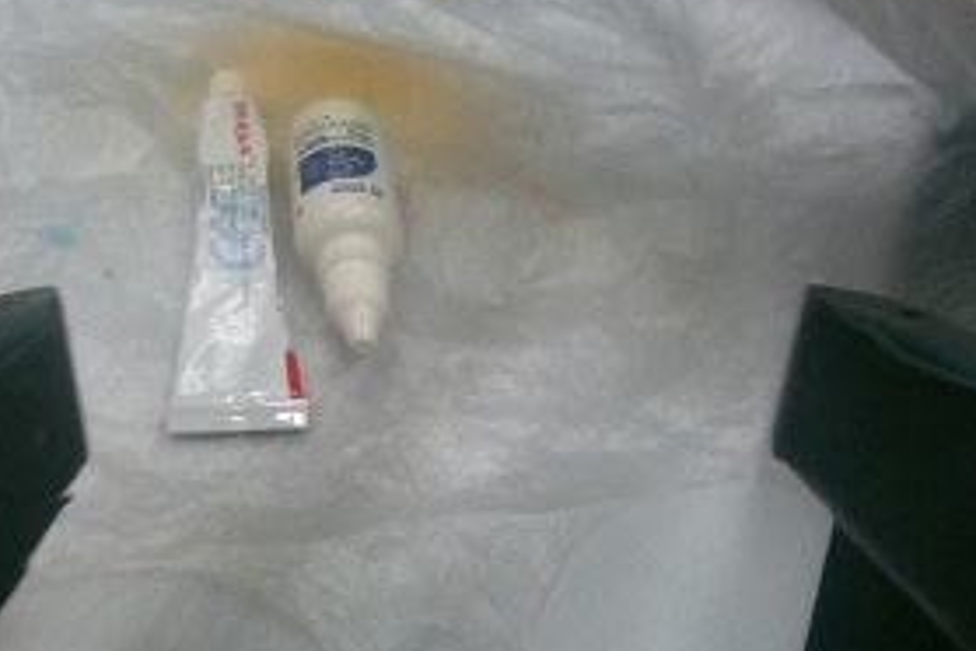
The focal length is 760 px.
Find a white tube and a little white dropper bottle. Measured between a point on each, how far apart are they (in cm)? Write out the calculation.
White tube: pixel (232, 281), depth ≈ 20.8 cm
Little white dropper bottle: pixel (344, 211), depth ≈ 20.4 cm
Difference across the image ≈ 3.6 cm
Depth difference = 20.8 − 20.4 = 0.4 cm
Distance = √(difference across the image² + depth difference²) = √(3.6² + 0.4²) = 3.6 cm
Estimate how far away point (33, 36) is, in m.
0.262
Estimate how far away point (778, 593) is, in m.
0.180
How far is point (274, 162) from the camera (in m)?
0.248
